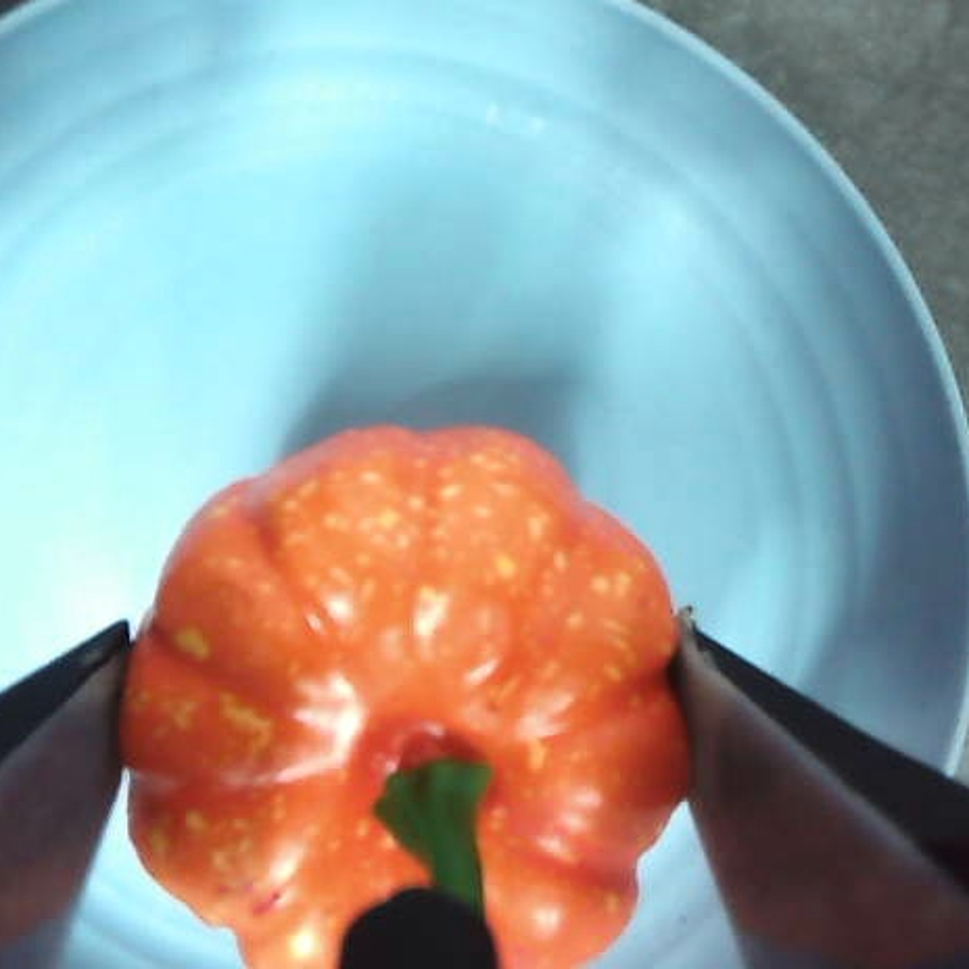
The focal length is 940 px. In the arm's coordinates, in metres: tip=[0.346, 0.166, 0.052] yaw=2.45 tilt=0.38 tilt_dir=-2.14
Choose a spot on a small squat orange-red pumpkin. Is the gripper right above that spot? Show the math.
Small squat orange-red pumpkin: at (402, 598)
Spot straight below the gripper: (402, 646)
Gap right in the image ≈ 0.002 m
Gap up in the image ≈ 0.010 m
Image right, in the arm's axes = (cos(yaw), sin(yaw)) = (cos(2.45), sin(2.45)) = (-0.770, 0.638)
Image up, in the arm's axes = (-sin(yaw), cos(yaw)) = (-0.638, -0.770)
Move = gap right × image right + gap up × image up = 0.002 × (-0.770, 0.638) + 0.010 × (-0.638, -0.770) = (-0.008, -0.006) m
Target = tip + move = (0.346, 0.166) + (-0.008, -0.006) = (0.338, 0.160) m
Distance to move = √((-0.008)² + (-0.006)²) = 0.010 m
Lined up (within 0.02 m)? 0.010 < 0.02, so yes
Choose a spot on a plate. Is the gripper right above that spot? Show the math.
Plate: at (203, 218)
Spot straight below the gripper: (402, 646)
Gap right in the image ≈ -0.038 m
Gap up in the image ≈ 0.070 m
Image right, in the arm's axes = (cos(yaw), sin(yaw)) = (cos(2.45), sin(2.45)) = (-0.770, 0.638)
Image up, in the arm's axes = (-sin(yaw), cos(yaw)) = (-0.638, -0.770)
Move = gap right × image right + gap up × image up = -0.038 × (-0.770, 0.638) + 0.070 × (-0.638, -0.770) = (-0.015, -0.078) m
Target = tip + move = (0.346, 0.166) + (-0.015, -0.078) = (0.331, 0.088) m
Distance to move = √((-0.015)² + (-0.078)²) = 0.079 m
Lined up (within 0.02 m)? 0.079 ≥ 0.02, so no
